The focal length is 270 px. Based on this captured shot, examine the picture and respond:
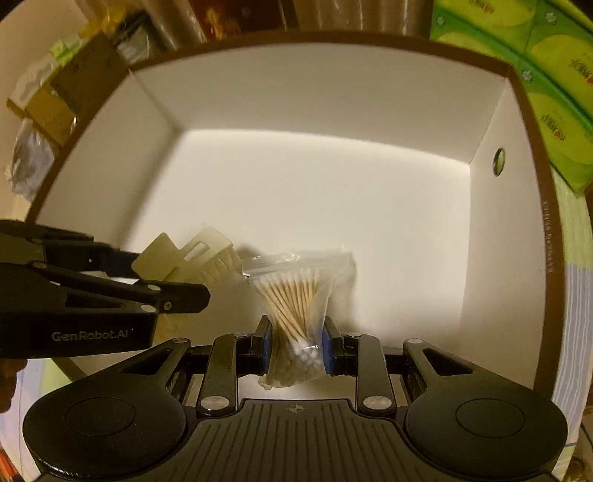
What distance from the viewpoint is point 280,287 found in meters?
0.129

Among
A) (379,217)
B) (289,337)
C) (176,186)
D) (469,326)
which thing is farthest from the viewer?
(176,186)

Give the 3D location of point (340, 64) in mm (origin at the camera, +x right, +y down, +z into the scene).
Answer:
(32, -133, 157)

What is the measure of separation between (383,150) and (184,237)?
18.8 centimetres

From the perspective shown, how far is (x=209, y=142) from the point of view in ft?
0.845

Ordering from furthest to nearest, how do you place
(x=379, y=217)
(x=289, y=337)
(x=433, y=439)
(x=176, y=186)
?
(x=176, y=186)
(x=379, y=217)
(x=289, y=337)
(x=433, y=439)

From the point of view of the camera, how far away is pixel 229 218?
0.736 feet

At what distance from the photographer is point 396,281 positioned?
186 mm

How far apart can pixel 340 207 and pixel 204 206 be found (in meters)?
0.117

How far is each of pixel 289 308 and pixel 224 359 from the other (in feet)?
0.174

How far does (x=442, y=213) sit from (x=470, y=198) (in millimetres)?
33

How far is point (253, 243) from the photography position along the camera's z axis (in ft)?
0.700

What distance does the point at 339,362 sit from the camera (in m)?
0.093

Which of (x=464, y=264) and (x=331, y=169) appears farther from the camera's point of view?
(x=331, y=169)

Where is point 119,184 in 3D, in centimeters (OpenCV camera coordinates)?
(-18.8, -7.8, 24.9)

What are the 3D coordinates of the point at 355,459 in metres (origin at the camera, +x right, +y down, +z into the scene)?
(0.011, 0.037, 0.040)

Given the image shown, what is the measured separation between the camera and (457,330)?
168mm

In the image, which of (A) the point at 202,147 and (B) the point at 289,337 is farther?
(A) the point at 202,147

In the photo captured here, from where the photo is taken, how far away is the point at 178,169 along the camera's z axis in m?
0.253

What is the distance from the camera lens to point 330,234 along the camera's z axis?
20.5cm

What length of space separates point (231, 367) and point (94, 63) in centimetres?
127.6

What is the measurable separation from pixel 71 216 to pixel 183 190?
133 millimetres

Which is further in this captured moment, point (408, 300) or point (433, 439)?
point (408, 300)
